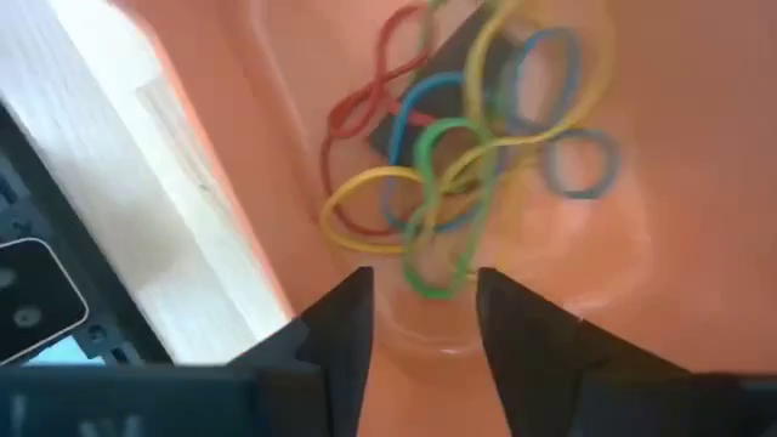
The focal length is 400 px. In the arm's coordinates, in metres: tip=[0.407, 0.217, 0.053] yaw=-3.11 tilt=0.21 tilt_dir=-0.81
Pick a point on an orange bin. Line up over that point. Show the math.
Orange bin: pixel (651, 259)
Where the gripper would land: (430, 238)
Offset right in the picture ~ 0.087 m
Offset up in the picture ~ -0.008 m
Picture right, in the arm's axes = (cos(yaw), sin(yaw)) = (cos(-3.11), sin(-3.11)) = (-1.000, -0.032)
Picture up, in the arm's axes = (-sin(yaw), cos(yaw)) = (0.032, -1.000)
Move = offset right * picture right + offset up * picture up = 0.087 * (-1.000, -0.032) + (-0.008) * (0.032, -1.000) = (-0.087, 0.005) m
New position = tip + move = (0.407, 0.217) + (-0.087, 0.005) = (0.320, 0.222) m
Distance to move = sqrt((-0.087)**2 + 0.005**2) = 0.087 m
Lined up already (within 0.02 m)? 0.087 >= 0.02, so no
